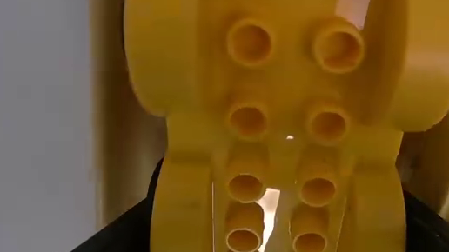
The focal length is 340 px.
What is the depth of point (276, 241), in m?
0.084
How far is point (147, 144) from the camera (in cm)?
10.5
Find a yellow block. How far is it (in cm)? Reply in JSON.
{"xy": [291, 100], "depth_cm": 6.9}
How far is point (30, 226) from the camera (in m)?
0.121
